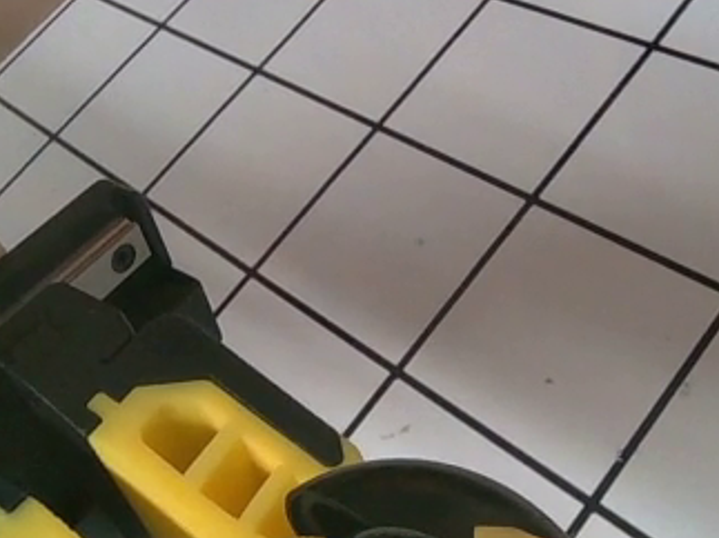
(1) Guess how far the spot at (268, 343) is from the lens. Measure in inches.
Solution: It's roughly 16.2 in from the lens.
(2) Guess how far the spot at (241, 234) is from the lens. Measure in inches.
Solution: It's roughly 17.8 in from the lens.
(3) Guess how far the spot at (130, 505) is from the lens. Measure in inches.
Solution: It's roughly 5.5 in from the lens.
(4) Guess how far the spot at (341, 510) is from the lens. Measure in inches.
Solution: It's roughly 4.3 in from the lens.
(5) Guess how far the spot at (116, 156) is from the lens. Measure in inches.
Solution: It's roughly 20.5 in from the lens.
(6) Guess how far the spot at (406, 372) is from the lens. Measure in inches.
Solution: It's roughly 14.8 in from the lens.
